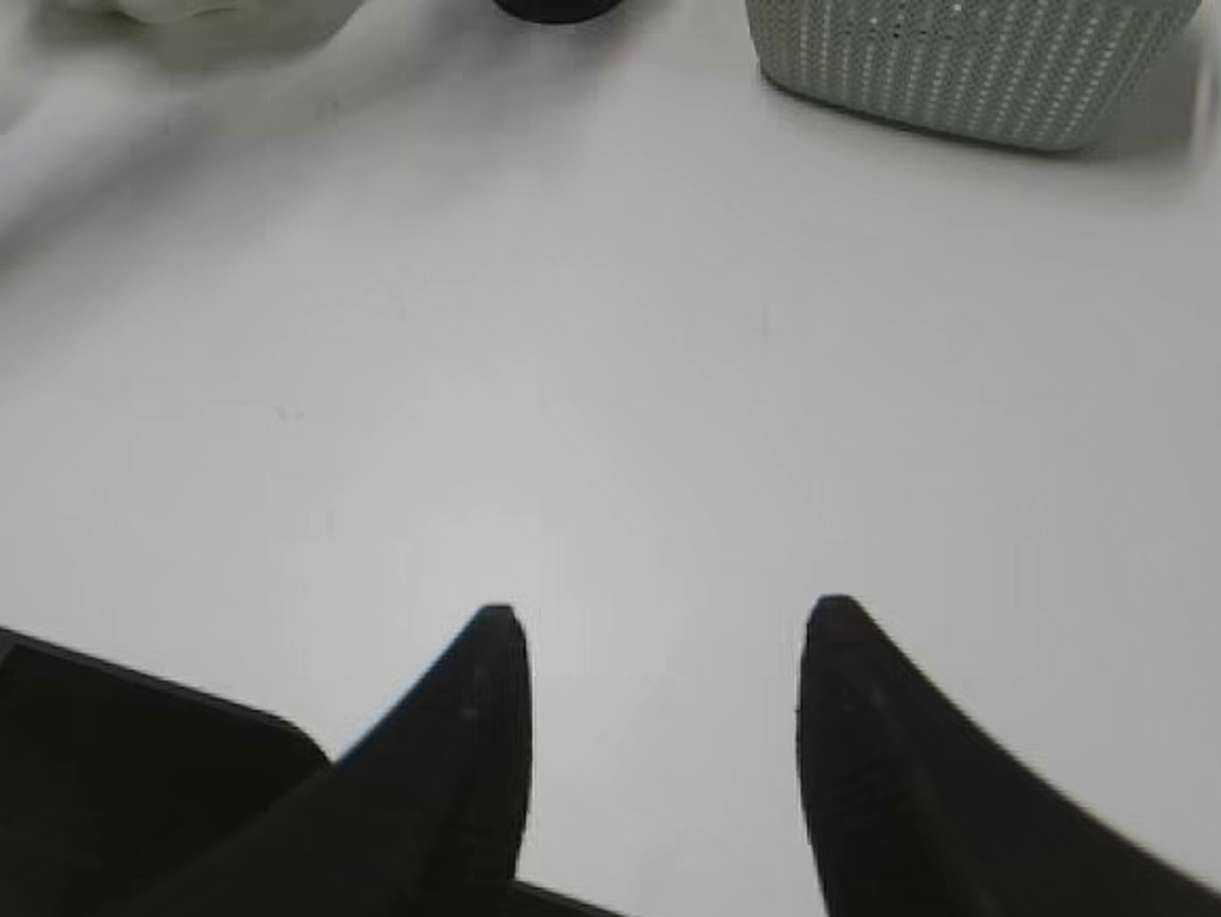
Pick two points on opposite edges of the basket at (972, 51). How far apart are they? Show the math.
Real size ≈ 16.2 cm
Edge pixels: (765, 77), (1148, 77)
Apparent size = 1148 - 765 = 383 px
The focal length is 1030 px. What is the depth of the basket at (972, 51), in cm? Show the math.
Depth = focal length * real size / apparent size = 1030 * 16.2 / 383 = 43.6 cm
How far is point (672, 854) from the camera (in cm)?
30.2
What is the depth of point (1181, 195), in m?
0.448
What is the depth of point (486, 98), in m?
0.484
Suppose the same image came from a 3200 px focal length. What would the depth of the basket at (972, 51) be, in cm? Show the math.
Depth = focal length * real size / apparent size = 3200 * 16.2 / 383 = 135.4 cm
